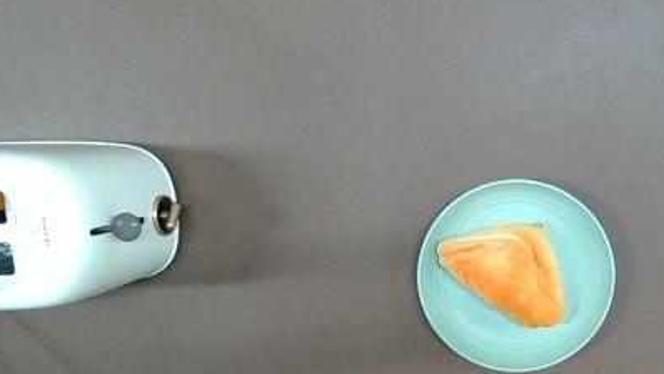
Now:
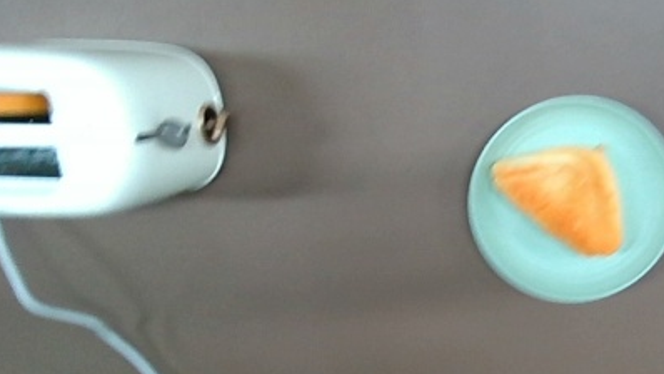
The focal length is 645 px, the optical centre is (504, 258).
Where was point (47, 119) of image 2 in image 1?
[3, 218]
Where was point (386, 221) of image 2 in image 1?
[337, 301]
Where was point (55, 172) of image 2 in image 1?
[9, 267]
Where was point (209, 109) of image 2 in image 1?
[163, 201]
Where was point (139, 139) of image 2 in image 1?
[93, 232]
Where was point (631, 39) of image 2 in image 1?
[561, 125]
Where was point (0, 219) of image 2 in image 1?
out of view
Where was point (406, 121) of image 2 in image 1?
[354, 206]
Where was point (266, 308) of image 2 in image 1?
out of view
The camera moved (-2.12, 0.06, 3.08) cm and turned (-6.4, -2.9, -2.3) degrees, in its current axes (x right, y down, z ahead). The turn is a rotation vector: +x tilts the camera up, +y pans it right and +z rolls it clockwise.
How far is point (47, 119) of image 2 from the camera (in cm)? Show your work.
In image 1: (3, 218)
Lens distortion: too large to triangulate
Depth by eye ≈ 49.5 cm
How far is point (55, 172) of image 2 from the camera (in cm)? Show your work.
In image 1: (9, 267)
Lens distortion: too large to triangulate
Depth by eye ≈ 50.5 cm
